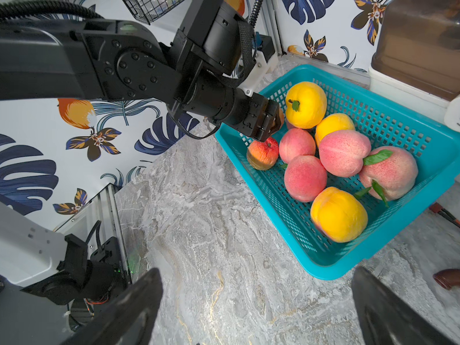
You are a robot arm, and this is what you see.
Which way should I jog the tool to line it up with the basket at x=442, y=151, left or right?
Right, no doubt.
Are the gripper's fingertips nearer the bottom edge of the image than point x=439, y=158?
Yes.
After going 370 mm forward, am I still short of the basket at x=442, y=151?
no
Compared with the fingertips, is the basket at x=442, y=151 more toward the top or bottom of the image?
The basket at x=442, y=151 is closer to the top edge than the fingertips.
